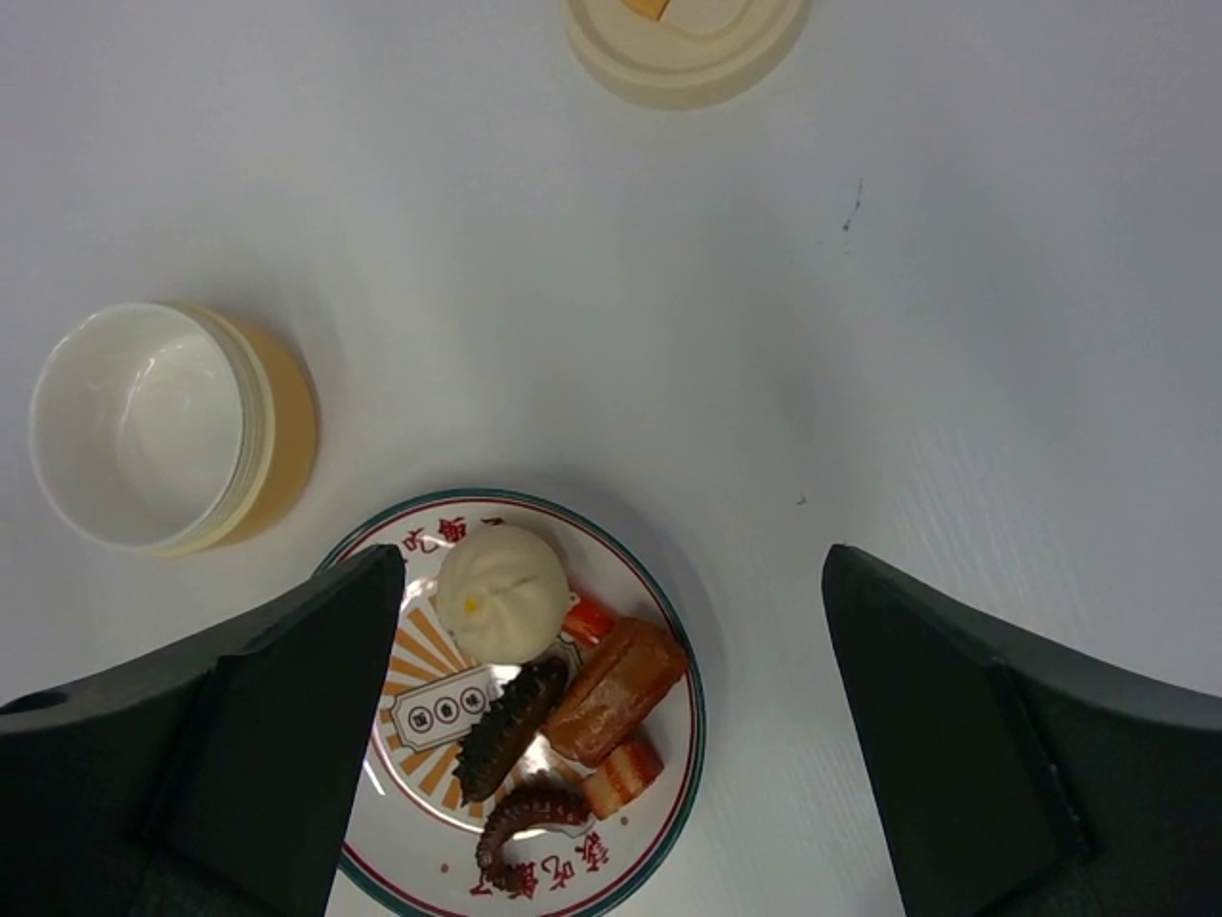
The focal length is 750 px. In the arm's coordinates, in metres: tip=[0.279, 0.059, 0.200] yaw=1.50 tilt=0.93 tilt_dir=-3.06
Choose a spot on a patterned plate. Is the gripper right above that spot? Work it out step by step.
Patterned plate: pixel (409, 849)
Going straight down, the gripper lands at: (700, 526)
Offset right in the picture ≈ -0.136 m
Offset up in the picture ≈ -0.149 m
Picture right, in the arm's axes = (cos(yaw), sin(yaw)) = (cos(1.50), sin(1.50)) = (0.071, 0.997)
Picture up, in the arm's axes = (-sin(yaw), cos(yaw)) = (-0.997, 0.071)
Move = offset right · picture right + offset up · picture up = -0.136 · (0.071, 0.997) + (-0.149) · (-0.997, 0.071) = (0.139, -0.146) m
Goal = tip + move = (0.279, 0.059) + (0.139, -0.146) = (0.418, -0.087) m
Distance to move = √(0.139² + (-0.146)²) = 0.202 m
Lined up (within 0.02 m)? 0.202 ≥ 0.02, so no
